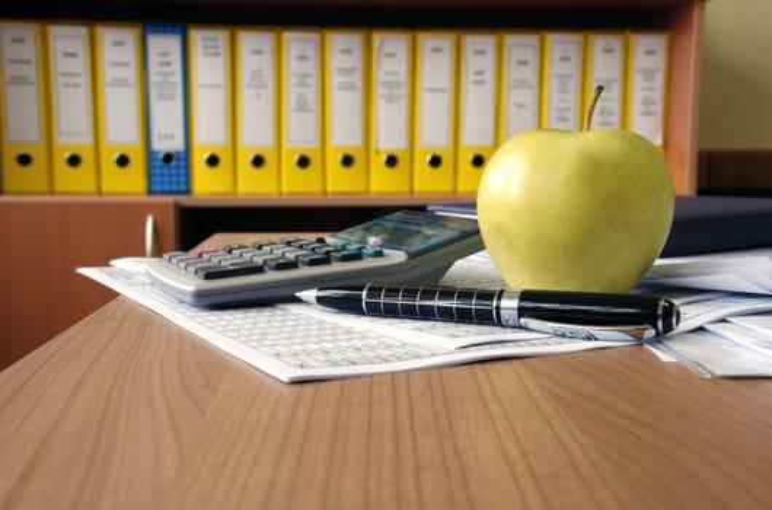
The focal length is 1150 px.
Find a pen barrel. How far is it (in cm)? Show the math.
Pixel: (599, 309)
Edge pixels: (519, 303), (679, 316)
Size in pixels = √((679 − 519)² + (316 − 303)²) = 161 px
Actual size ≈ 5.7 cm
Distance from the camera = focal length × actual size ÷ size in pixels = 1150 × 5.7 ÷ 161 = 40.7 cm
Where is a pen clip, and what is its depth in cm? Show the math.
Pixel: (590, 331)
Edge pixels: (520, 325), (656, 335)
Size in pixels = √((656 − 520)² + (335 − 325)²) = 136 px
Actual size ≈ 4.8 cm
Distance from the camera = focal length × actual size ÷ size in pixels = 1150 × 4.8 ÷ 136 = 40.6 cm
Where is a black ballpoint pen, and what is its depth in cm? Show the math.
Pixel: (511, 308)
Edge pixels: (299, 296), (678, 319)
Size in pixels = √((678 − 299)² + (319 − 296)²) = 380 px
Actual size ≈ 13.7 cm
Distance from the camera = focal length × actual size ÷ size in pixels = 1150 × 13.7 ÷ 380 = 41.5 cm
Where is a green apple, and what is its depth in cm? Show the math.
Pixel: (576, 209)
Edge pixels: (478, 217), (675, 200)
Size in pixels = √((675 − 478)² + (217 − 200)²) = 198 px
Actual size ≈ 7.9 cm
Distance from the camera = focal length × actual size ÷ size in pixels = 1150 × 7.9 ÷ 198 = 45.9 cm
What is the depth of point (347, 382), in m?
0.367
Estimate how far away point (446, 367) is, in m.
0.382
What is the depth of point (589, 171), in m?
0.453
